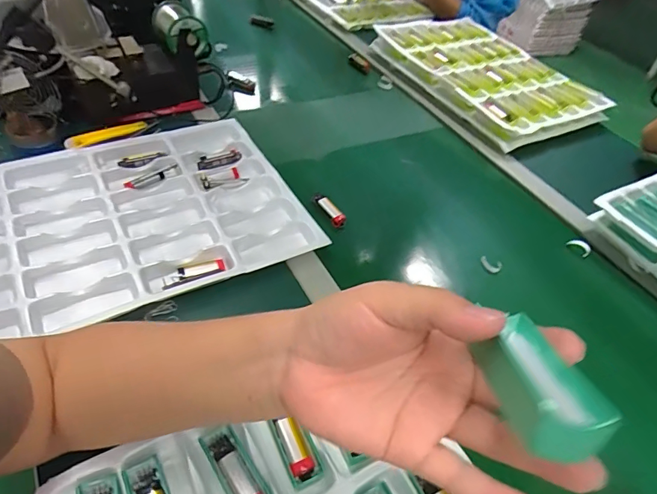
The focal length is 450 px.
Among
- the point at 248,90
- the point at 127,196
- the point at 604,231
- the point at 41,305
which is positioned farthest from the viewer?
the point at 248,90

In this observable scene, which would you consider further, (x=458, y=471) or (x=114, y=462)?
(x=114, y=462)

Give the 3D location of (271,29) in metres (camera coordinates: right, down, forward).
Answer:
(-0.160, -0.604, 1.249)

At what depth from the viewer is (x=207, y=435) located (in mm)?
376

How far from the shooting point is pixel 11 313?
46.9 cm

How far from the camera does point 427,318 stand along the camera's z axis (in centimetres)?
20.3

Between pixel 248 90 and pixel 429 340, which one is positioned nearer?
pixel 429 340

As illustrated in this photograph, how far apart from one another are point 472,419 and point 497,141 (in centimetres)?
71.1

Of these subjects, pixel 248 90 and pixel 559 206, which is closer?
pixel 559 206

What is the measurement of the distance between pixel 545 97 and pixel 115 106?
820 mm

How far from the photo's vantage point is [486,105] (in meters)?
0.88

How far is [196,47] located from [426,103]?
1.507 ft

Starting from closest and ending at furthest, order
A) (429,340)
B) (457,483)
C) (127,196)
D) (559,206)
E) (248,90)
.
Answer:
(457,483) < (429,340) < (127,196) < (559,206) < (248,90)

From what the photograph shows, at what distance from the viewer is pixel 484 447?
8.43 inches

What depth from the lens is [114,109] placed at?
724mm

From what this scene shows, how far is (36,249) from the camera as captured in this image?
0.54 metres

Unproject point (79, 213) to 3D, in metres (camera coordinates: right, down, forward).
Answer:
(-0.329, -0.044, 0.592)

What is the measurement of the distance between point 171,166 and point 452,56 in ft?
2.26

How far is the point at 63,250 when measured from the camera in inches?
21.38

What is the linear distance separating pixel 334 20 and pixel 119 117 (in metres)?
0.71

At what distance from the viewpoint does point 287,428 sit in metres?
0.38

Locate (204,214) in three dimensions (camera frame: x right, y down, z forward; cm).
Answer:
(-16.6, -4.4, 59.9)

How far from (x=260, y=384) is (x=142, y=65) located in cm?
69.0
